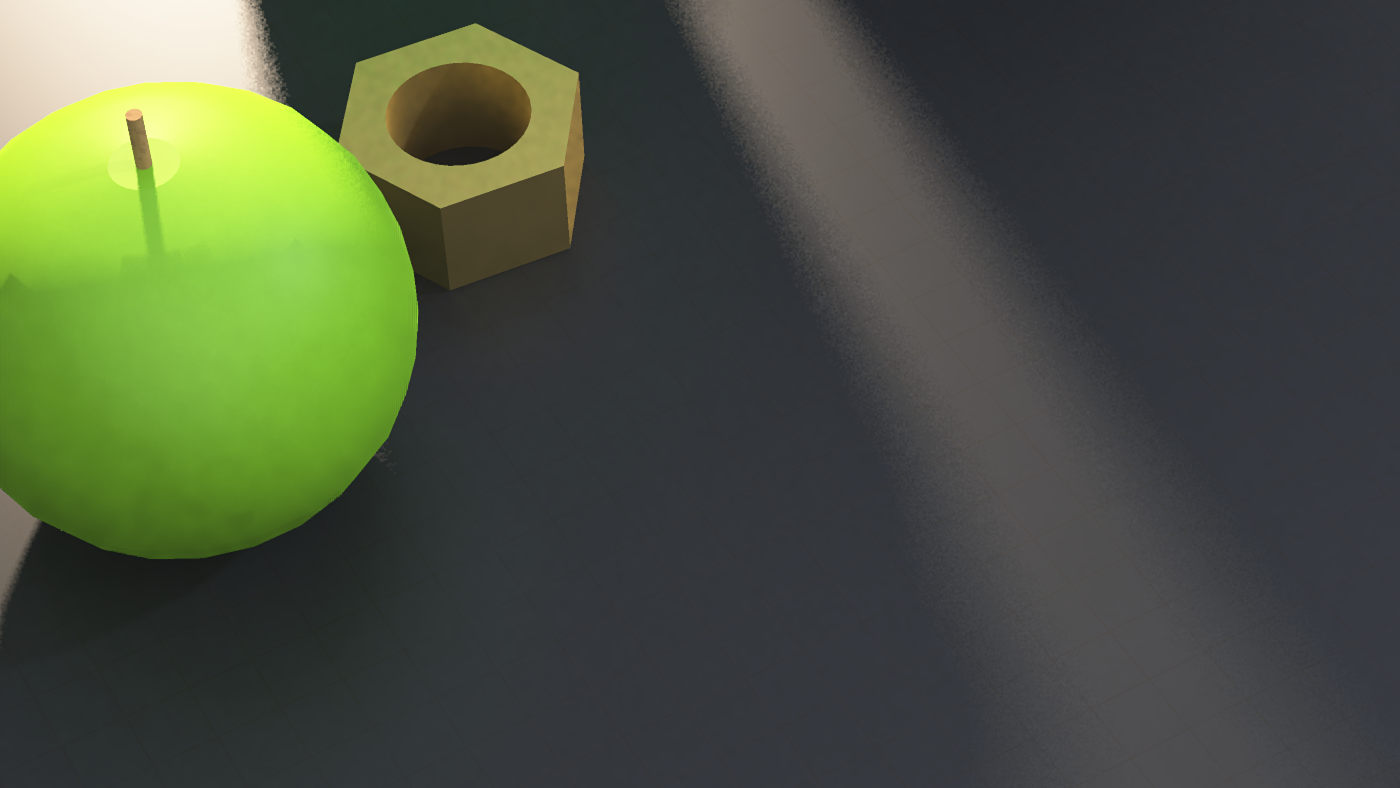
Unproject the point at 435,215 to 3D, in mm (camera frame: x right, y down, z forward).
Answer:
(-44, -30, 566)

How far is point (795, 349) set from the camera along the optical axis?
0.569 metres

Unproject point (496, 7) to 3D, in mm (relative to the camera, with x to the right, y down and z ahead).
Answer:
(-37, -71, 625)

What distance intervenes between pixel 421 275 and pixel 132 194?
8.9cm

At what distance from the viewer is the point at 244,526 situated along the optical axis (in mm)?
515

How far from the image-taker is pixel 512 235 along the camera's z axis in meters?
0.576

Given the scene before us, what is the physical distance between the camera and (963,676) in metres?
0.525

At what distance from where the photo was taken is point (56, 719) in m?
0.524

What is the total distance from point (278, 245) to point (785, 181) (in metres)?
0.122

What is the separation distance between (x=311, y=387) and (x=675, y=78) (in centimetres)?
13.2

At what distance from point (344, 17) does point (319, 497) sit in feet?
0.439

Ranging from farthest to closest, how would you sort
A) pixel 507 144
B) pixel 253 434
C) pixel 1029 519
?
1. pixel 507 144
2. pixel 1029 519
3. pixel 253 434

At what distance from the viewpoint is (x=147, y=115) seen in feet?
1.681

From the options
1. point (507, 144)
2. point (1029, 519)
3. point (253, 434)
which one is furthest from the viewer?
point (507, 144)

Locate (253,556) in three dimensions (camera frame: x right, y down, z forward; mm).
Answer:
(-71, 26, 543)

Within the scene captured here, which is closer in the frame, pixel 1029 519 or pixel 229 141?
pixel 229 141

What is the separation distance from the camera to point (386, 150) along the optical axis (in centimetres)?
57.3

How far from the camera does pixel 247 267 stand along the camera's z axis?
1.634 feet

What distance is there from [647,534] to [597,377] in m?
0.034

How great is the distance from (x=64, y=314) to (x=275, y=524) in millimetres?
48

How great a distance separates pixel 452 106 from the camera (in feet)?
1.948

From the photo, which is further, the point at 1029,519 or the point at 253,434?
the point at 1029,519
